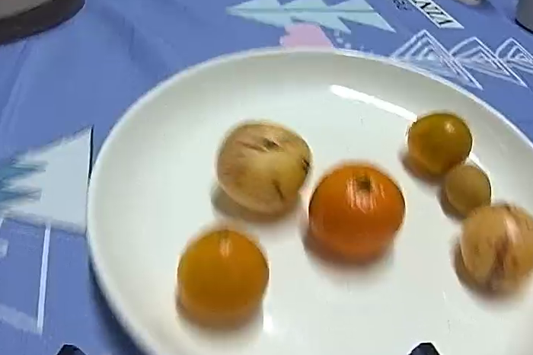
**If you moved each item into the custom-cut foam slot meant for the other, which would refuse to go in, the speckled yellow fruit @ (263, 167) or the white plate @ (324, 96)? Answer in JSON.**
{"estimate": "the white plate"}

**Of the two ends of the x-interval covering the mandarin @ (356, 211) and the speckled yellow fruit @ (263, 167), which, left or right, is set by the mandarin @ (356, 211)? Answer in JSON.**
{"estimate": "right"}

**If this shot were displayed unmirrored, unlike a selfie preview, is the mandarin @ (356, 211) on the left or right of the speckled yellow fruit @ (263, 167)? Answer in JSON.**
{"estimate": "right"}

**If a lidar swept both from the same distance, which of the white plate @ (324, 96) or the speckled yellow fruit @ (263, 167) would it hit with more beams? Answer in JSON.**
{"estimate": "the white plate"}

